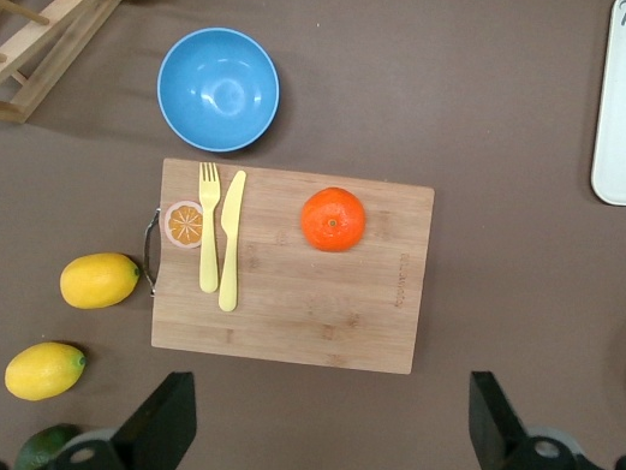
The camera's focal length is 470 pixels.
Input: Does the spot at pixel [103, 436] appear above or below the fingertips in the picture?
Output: The spot at pixel [103, 436] appears below the fingertips in the picture.
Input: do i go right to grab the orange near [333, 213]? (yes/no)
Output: No.
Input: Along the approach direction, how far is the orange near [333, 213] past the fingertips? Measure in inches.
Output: About 13.8 in, forward only.
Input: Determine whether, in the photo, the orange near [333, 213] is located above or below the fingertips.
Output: In the photo, the orange near [333, 213] is above the fingertips.
